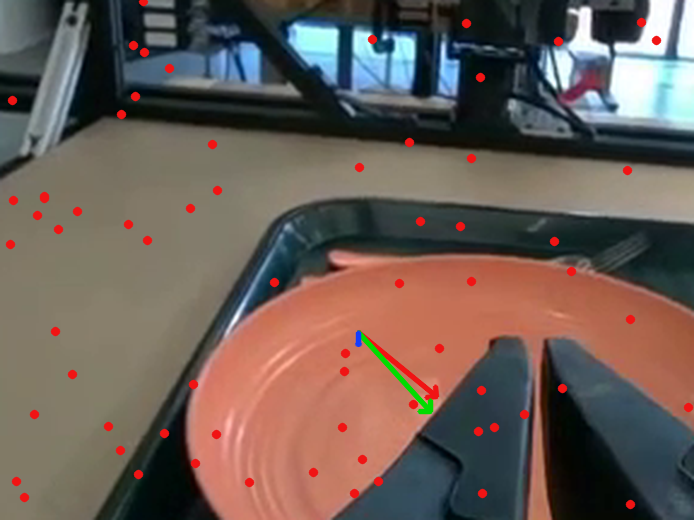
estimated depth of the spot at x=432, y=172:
0.721 m
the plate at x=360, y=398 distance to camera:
0.375 m
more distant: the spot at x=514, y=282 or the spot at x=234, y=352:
The spot at x=514, y=282
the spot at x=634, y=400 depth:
0.080 m
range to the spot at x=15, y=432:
0.374 m
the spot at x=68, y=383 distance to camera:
0.405 m
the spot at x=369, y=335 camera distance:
0.411 m
